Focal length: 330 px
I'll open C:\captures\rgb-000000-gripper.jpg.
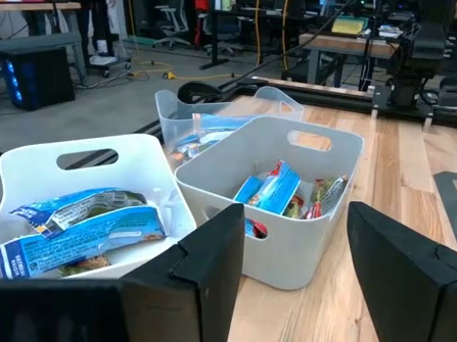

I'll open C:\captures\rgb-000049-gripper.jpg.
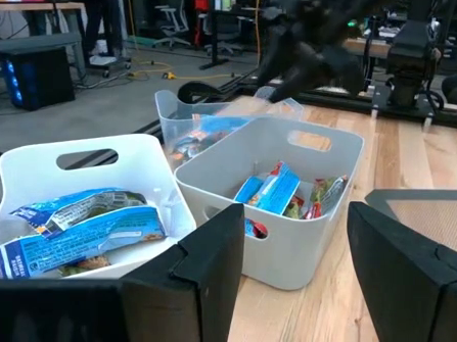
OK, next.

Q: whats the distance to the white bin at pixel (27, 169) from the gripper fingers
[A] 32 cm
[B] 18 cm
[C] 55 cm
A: A
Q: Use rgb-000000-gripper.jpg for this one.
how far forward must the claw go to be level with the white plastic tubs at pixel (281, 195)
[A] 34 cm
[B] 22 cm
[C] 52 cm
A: B
